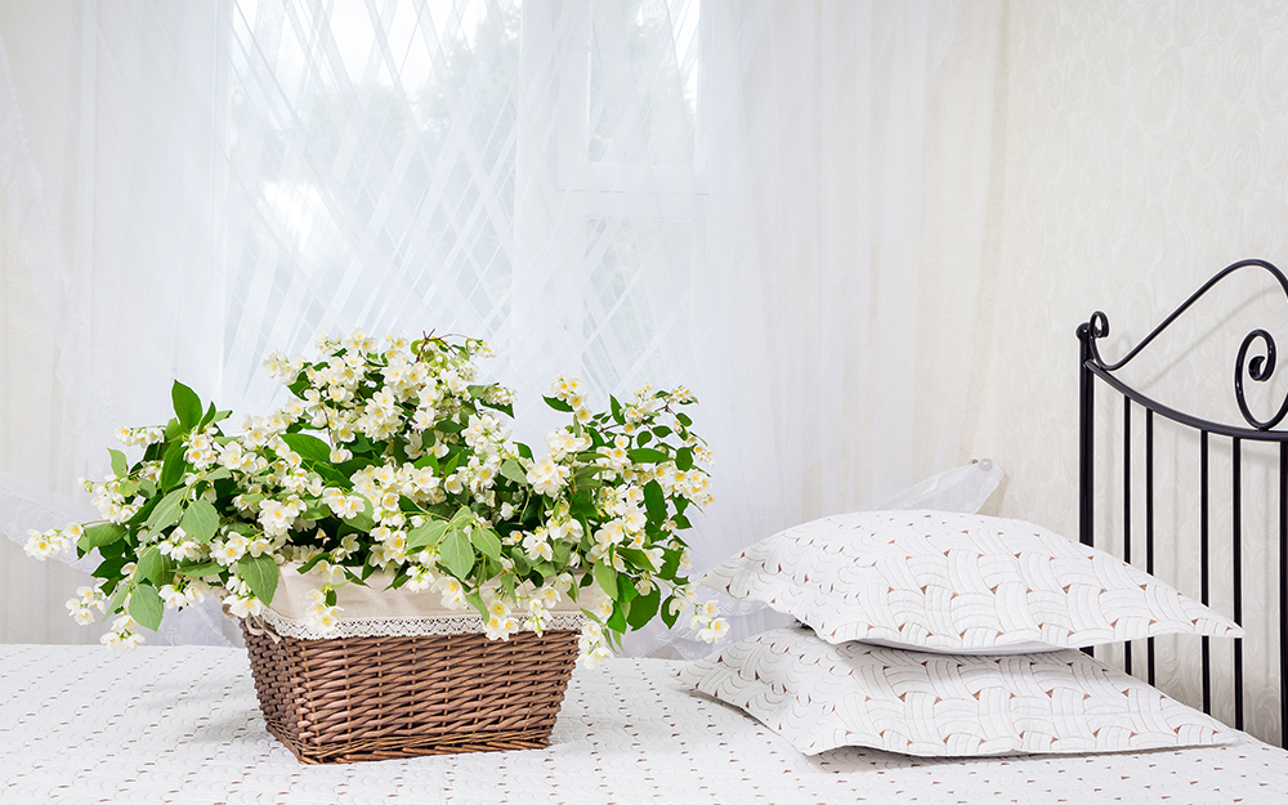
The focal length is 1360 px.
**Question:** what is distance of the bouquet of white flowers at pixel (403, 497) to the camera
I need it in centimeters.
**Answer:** Its depth is about 154.9 centimeters.

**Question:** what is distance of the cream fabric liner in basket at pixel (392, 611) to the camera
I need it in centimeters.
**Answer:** Its depth is about 154.4 centimeters.

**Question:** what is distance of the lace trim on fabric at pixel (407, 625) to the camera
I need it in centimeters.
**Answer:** Its depth is about 154.9 centimeters.

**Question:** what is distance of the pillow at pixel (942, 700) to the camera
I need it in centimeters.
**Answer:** Its depth is about 168.1 centimeters.

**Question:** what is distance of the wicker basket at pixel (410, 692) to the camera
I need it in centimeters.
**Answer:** Its depth is about 158.3 centimeters.

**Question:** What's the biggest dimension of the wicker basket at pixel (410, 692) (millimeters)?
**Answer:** It comes to about 358 millimeters.

